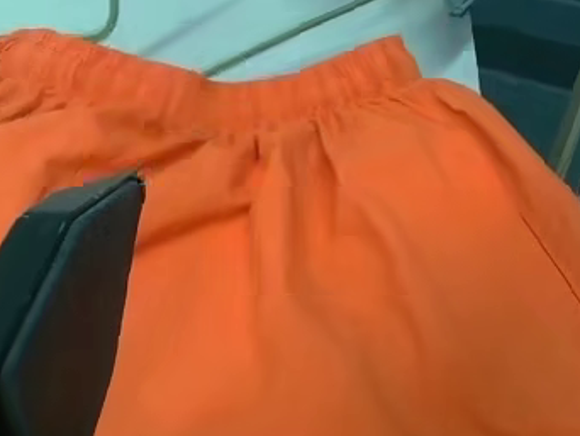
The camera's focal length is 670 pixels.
**Question:** What's the range from the camera to the surface at (458, 94)?
**Answer:** About 30.0 cm

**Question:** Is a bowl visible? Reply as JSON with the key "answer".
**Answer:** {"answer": "no"}

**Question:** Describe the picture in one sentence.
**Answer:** A bright orange garment with a gathered elastic waistband lies spread over a pale surface, with a dark gripper finger at the left.

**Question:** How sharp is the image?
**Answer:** Somewhat soft and blurry

**Question:** Compute the depth of the surface at (105, 117) in camera coordinates.
**Answer:** About 29.3 cm

**Question:** How far from the camera would you say the shorts at (267, 313) is?
**Answer:** About 24.3 cm

